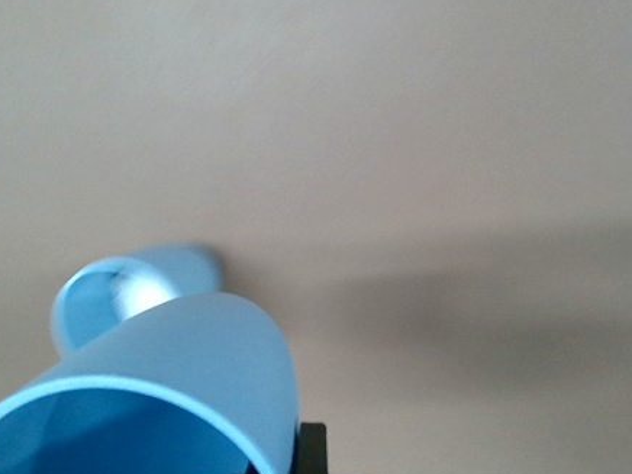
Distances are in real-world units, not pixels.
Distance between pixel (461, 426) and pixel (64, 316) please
~293 millimeters.

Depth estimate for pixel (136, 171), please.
~416 millimeters.

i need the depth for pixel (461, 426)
~422 millimeters.

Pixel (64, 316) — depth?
~347 millimeters.

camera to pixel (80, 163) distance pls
~421 millimeters.

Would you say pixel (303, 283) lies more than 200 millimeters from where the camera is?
Yes.

